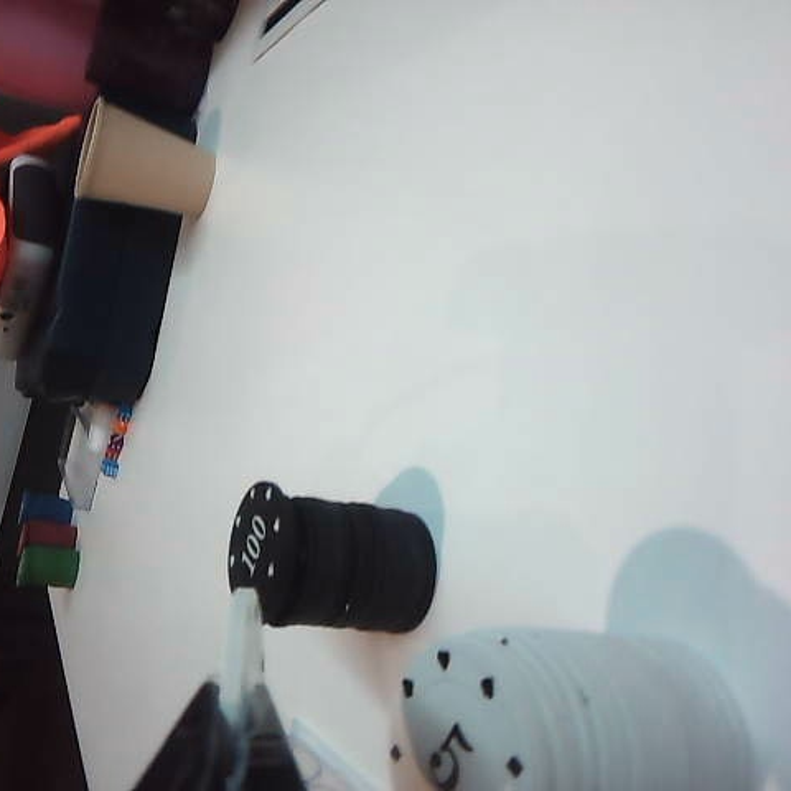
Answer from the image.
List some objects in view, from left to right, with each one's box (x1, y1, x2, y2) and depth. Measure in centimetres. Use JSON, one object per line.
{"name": "green block", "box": [16, 545, 79, 588], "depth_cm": 70.5}
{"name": "red block", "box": [18, 521, 77, 555], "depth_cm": 73.9}
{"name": "blue block", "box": [20, 491, 74, 524], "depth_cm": 78.1}
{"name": "beige paper cup", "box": [74, 99, 216, 216], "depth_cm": 53.8}
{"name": "black poker chip stack", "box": [227, 481, 437, 633], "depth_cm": 20.8}

